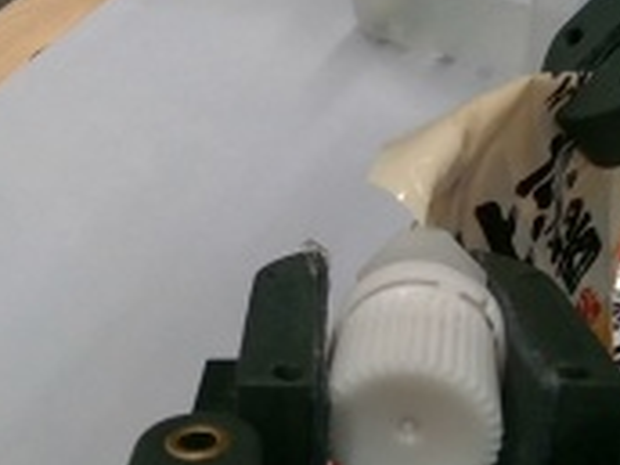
In the comparison between the spot at pixel x=41, y=243 and the spot at pixel x=614, y=34, the closer to the camera is the spot at pixel x=614, y=34.
From where the picture was taken, the spot at pixel x=502, y=167 is about 12.5 centimetres away.
The spot at pixel x=91, y=362 and the spot at pixel x=41, y=243 sit about 7.6 centimetres from each other.
The photo places the spot at pixel x=538, y=16 at a depth of 37.3 centimetres.
